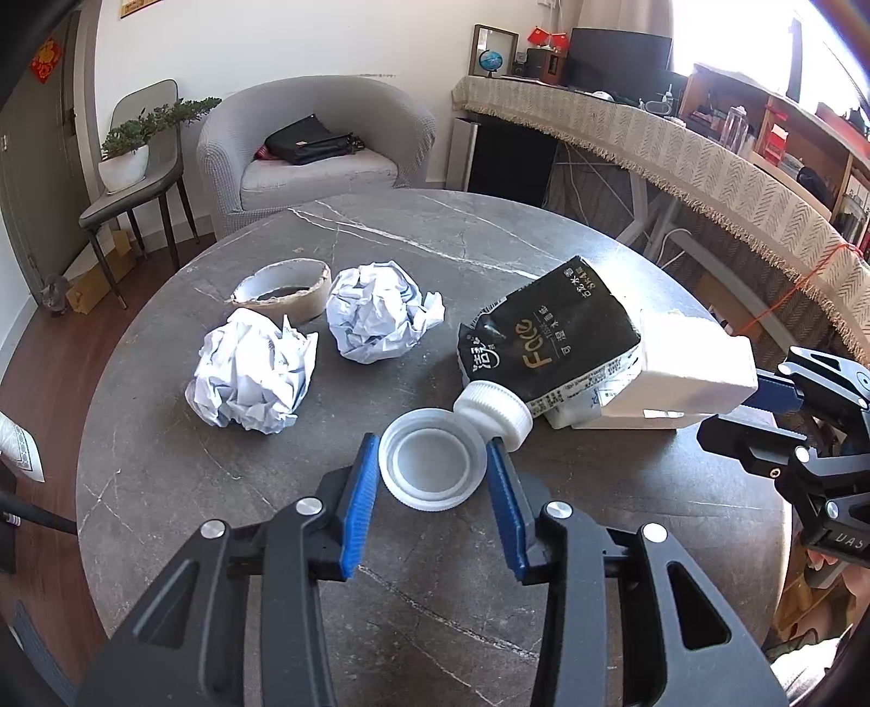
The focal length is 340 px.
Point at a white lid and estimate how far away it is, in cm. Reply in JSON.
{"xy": [496, 413], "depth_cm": 11.5}
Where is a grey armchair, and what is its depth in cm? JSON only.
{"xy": [246, 190], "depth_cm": 73.8}
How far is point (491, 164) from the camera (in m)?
1.300
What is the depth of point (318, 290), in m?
0.167
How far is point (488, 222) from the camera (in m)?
0.287
